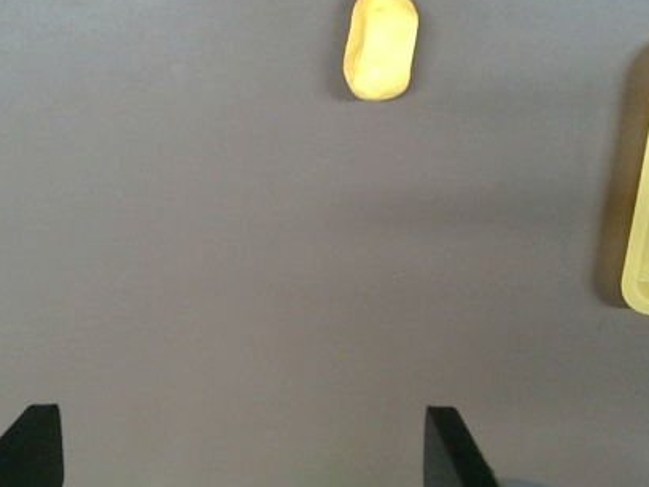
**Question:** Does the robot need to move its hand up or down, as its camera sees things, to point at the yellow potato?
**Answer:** up

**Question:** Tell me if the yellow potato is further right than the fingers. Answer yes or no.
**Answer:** Yes.

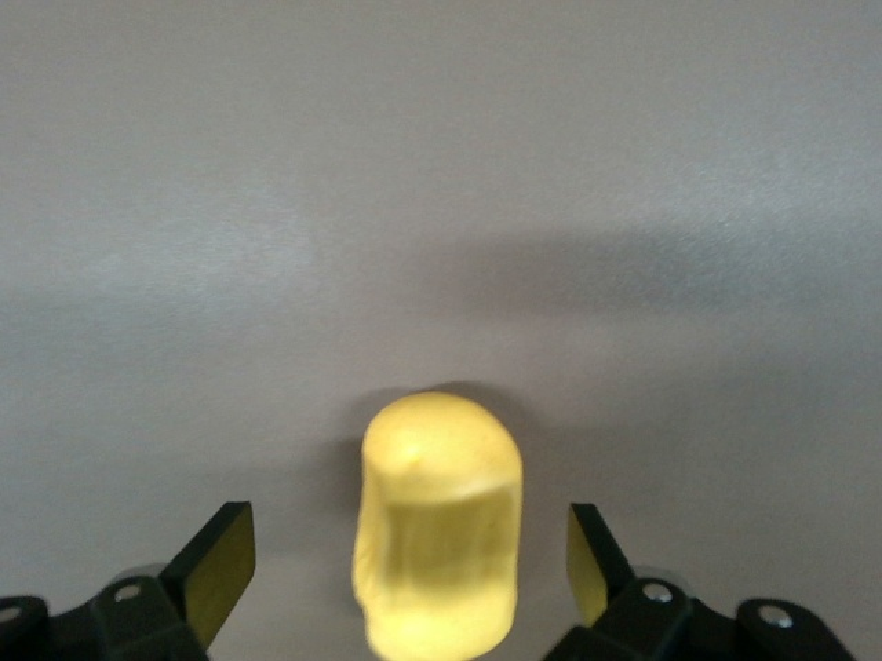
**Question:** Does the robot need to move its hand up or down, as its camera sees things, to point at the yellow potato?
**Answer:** up

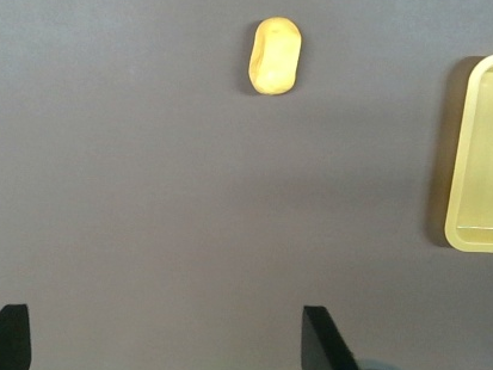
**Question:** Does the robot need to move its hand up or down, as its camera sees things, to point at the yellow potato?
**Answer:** up

